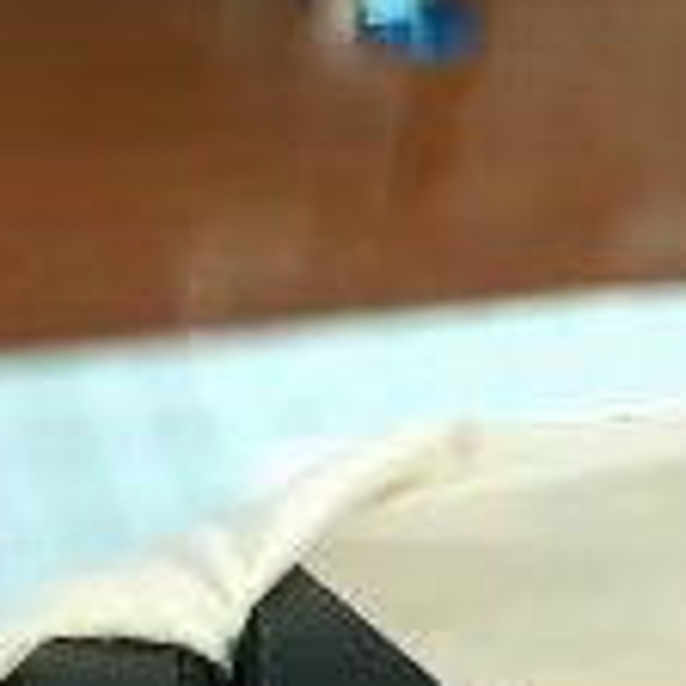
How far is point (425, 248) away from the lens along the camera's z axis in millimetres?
1098

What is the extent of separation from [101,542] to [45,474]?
0.062 metres

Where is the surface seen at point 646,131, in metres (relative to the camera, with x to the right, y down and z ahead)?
(0.253, -0.177, 1.255)

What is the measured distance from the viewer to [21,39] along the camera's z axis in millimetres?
1224

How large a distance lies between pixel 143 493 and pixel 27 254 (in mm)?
234

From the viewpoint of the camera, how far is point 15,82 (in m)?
1.176

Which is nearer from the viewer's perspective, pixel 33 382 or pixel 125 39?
pixel 33 382

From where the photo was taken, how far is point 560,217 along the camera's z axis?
3.775 ft

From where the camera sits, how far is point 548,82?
1.287 metres

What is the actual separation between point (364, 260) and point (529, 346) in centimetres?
13.6

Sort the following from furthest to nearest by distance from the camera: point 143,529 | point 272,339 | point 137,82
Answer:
point 137,82 → point 272,339 → point 143,529

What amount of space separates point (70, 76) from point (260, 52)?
6.63 inches

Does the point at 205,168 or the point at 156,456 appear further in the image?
the point at 205,168

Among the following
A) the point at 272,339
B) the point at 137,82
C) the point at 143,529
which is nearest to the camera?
the point at 143,529

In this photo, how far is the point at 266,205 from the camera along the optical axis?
110.7cm

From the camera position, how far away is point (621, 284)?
110.2cm

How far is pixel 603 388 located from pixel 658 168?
275 mm

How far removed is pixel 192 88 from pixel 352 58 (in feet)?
0.498

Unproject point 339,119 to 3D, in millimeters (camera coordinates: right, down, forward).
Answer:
(-3, -182, 1203)

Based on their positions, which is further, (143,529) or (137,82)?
(137,82)

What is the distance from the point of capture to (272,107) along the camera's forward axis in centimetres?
120.3

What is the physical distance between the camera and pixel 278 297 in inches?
40.71

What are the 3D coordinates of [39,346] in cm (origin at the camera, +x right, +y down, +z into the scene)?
(-20.0, 0.2, 96.2)
